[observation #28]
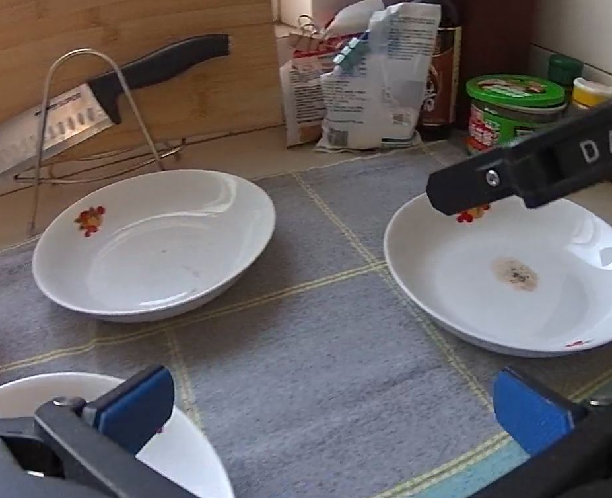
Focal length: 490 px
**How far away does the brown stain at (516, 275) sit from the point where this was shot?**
0.328 meters

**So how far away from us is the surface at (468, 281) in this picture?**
0.325 meters

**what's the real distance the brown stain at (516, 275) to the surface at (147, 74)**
0.336 meters

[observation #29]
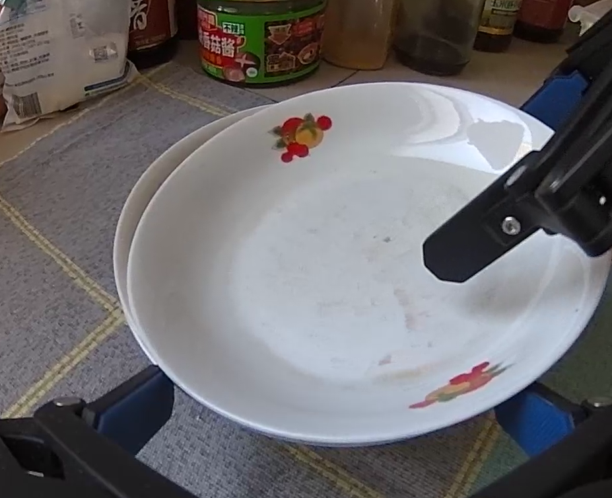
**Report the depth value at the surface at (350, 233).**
0.193 meters

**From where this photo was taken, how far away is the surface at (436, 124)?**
0.211 meters

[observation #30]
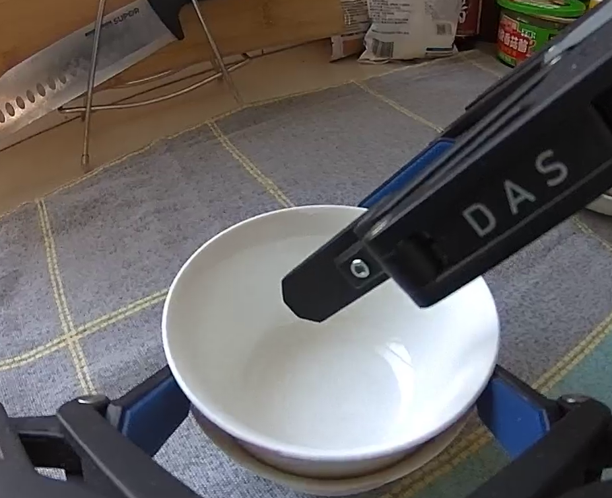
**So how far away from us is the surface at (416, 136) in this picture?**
0.377 meters

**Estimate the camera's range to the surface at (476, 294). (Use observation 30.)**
0.144 meters

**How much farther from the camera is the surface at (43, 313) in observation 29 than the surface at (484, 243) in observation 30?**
0.122 meters

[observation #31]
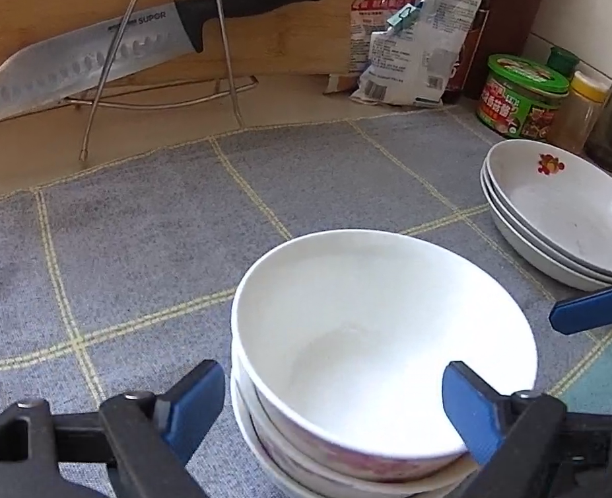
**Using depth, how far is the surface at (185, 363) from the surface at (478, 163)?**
0.358 meters

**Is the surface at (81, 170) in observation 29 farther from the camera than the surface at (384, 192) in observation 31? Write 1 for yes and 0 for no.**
0

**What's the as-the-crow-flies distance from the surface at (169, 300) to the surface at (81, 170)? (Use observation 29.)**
0.157 meters

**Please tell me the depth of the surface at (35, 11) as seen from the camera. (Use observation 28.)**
0.362 meters

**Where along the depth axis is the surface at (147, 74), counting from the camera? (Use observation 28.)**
0.388 meters

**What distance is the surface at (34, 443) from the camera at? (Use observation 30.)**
0.087 meters

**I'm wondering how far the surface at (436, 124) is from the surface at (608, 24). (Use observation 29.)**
0.091 meters

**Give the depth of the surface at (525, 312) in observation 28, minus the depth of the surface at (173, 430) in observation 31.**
0.192 meters

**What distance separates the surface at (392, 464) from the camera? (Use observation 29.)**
0.169 meters

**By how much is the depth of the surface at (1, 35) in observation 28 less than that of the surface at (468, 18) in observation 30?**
0.143 meters

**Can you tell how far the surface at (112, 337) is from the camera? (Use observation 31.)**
0.253 meters

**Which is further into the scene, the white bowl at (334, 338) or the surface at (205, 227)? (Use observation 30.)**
the surface at (205, 227)

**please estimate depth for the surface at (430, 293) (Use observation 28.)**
0.315 meters

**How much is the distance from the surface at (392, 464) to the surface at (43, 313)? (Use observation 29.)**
0.167 meters

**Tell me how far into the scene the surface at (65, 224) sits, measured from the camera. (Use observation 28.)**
0.359 meters

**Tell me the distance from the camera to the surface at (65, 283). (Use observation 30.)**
0.275 meters

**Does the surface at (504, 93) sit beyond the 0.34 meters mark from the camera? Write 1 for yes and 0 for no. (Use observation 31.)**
1

